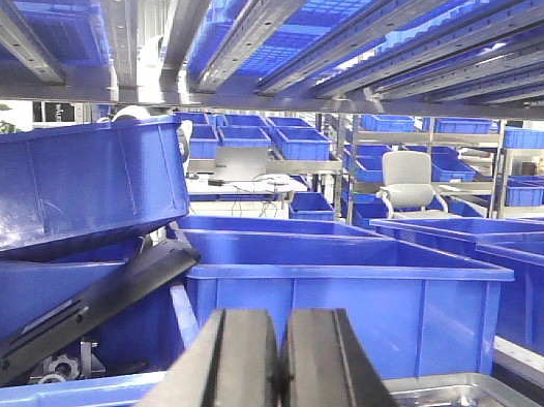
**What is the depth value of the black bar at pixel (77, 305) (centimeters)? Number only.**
62.8

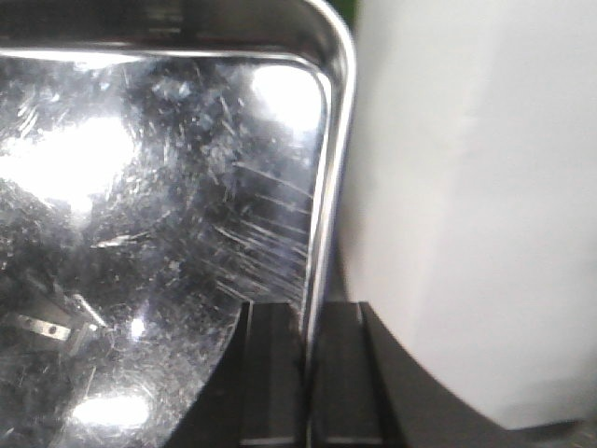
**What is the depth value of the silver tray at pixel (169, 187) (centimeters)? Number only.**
16.3

